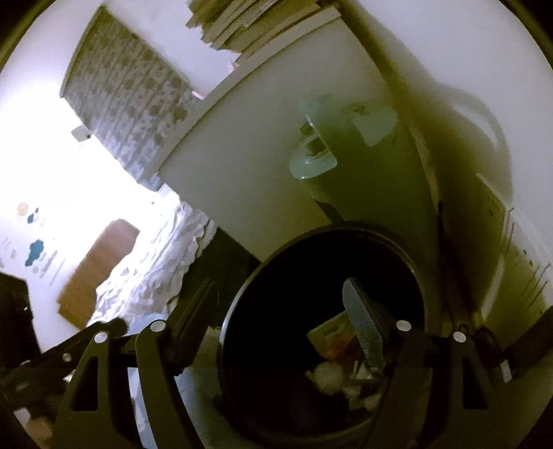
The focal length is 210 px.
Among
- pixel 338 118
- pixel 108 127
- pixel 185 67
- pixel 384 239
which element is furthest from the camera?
pixel 108 127

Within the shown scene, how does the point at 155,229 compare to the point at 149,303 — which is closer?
the point at 149,303

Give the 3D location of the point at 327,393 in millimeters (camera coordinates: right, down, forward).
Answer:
(94, 311, 312)

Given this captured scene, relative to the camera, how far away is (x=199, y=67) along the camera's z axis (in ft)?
3.911

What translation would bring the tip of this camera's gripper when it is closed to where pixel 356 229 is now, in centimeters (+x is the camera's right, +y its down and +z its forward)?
(9.5, -3.7, 12.3)

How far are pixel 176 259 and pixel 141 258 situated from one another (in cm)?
141.9

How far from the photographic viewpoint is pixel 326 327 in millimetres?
397

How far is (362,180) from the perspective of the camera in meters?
0.228

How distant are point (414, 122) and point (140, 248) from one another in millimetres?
2632

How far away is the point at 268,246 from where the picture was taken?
64.9cm

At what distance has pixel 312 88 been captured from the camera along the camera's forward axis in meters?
0.339

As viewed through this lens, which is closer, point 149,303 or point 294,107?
point 294,107

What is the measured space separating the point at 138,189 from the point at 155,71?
1.355m

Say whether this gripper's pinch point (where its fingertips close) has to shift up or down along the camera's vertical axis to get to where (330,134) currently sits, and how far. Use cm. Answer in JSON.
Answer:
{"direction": "up", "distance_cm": 13.4}

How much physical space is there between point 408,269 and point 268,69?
0.395m

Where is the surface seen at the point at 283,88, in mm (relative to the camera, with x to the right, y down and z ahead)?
(9, -269, 344)

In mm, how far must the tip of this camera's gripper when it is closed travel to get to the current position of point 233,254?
863

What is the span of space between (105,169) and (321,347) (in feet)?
9.269

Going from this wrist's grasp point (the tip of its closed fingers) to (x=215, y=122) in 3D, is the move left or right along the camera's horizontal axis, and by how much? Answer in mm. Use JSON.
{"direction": "left", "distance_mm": 135}

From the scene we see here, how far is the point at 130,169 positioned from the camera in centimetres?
185.9

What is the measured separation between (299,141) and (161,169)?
0.357 metres

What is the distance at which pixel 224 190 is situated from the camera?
523mm

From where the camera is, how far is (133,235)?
7.956 ft

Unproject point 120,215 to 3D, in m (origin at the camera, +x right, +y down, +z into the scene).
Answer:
(-2.232, -0.202, 2.412)

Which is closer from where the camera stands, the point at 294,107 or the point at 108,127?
the point at 294,107

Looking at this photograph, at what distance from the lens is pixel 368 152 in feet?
0.670

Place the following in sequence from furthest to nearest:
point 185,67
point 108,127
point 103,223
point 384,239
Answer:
point 103,223, point 108,127, point 185,67, point 384,239
